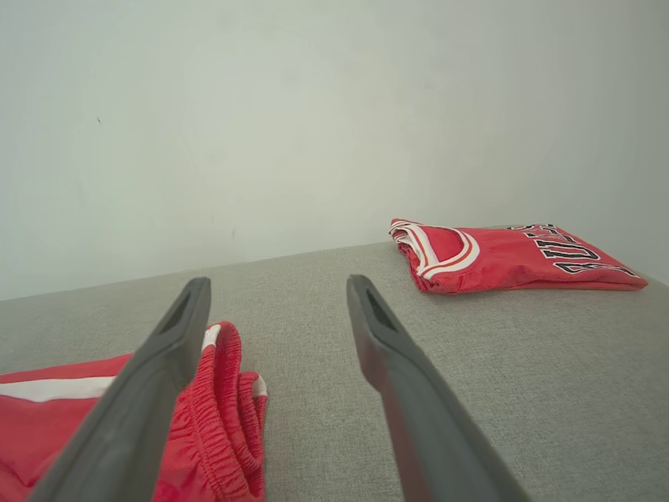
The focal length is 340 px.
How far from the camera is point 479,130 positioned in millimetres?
661

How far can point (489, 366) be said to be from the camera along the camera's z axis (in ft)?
0.878

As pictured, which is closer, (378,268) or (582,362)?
(582,362)

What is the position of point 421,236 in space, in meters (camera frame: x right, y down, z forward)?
(0.104, -0.018, 0.435)

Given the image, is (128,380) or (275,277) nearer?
(128,380)

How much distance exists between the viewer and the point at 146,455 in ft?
0.190

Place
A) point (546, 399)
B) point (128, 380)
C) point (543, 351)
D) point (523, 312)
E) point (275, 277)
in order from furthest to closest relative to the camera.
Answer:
point (275, 277)
point (523, 312)
point (543, 351)
point (546, 399)
point (128, 380)

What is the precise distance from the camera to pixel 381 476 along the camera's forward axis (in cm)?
19.6

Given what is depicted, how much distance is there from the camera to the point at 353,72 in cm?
60.8

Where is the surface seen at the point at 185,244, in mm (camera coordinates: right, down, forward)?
(-301, -15, 669)

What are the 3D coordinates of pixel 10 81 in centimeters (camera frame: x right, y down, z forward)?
(-56.6, -30.2, 54.5)

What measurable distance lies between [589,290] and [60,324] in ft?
1.850

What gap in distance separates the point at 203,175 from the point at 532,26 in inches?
23.98

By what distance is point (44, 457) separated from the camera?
0.603ft

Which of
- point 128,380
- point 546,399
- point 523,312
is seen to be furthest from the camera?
point 523,312

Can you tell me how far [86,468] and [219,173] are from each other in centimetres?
63.8

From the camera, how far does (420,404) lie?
67 millimetres

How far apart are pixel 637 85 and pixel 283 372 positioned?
79.0 cm

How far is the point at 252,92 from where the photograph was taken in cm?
59.9

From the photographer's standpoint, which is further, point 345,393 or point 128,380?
point 345,393

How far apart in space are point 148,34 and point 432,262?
1.904ft

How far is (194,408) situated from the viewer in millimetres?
178

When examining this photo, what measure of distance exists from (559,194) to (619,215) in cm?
14.0
